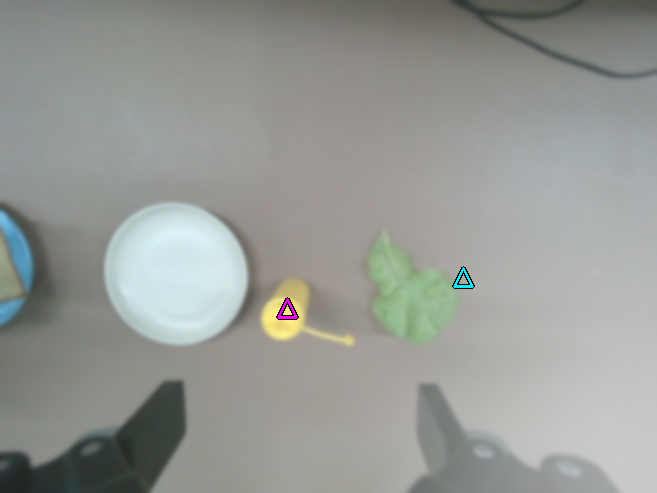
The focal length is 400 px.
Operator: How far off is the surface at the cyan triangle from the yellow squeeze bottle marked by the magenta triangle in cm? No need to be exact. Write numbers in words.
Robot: twenty-eight centimetres
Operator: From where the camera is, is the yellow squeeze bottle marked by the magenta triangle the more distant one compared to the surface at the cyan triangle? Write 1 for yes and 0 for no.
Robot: 0
